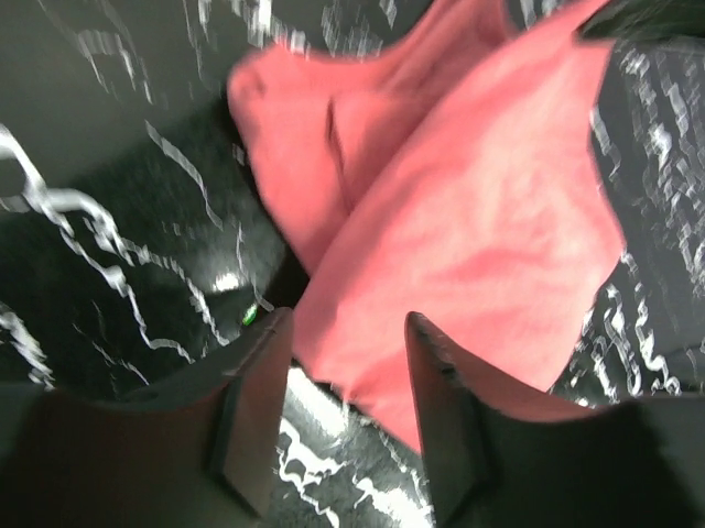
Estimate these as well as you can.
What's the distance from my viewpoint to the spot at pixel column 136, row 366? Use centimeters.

18.7 centimetres

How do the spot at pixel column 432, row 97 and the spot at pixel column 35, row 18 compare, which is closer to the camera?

the spot at pixel column 35, row 18

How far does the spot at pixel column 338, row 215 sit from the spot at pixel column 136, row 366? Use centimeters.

11.8 centimetres

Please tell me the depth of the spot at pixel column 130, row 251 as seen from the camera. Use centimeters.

18.5 centimetres

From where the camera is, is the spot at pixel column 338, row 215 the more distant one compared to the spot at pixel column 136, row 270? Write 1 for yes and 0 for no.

1

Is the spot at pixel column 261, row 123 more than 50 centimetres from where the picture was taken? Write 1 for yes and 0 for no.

0

